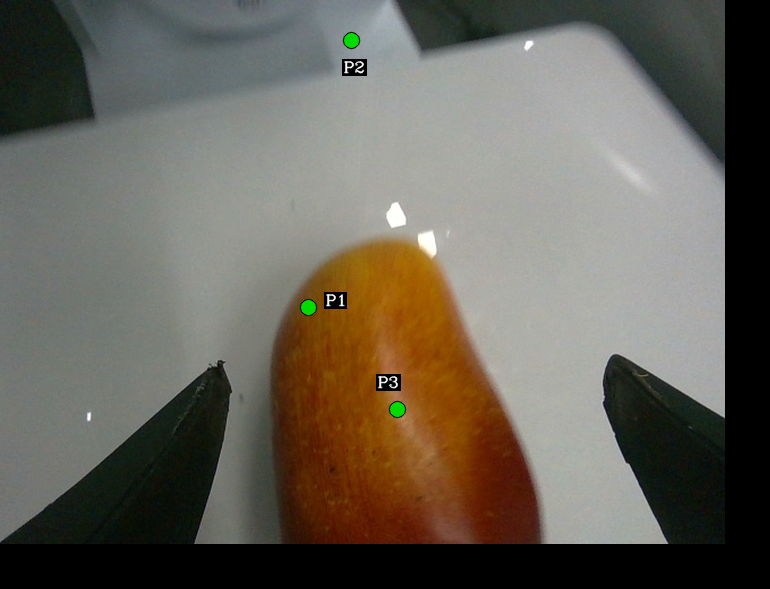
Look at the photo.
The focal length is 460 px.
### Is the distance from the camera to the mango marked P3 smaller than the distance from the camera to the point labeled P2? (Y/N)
Y

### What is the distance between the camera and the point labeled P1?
approximately 12.2 cm

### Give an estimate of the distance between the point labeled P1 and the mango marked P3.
approximately 3.7 cm

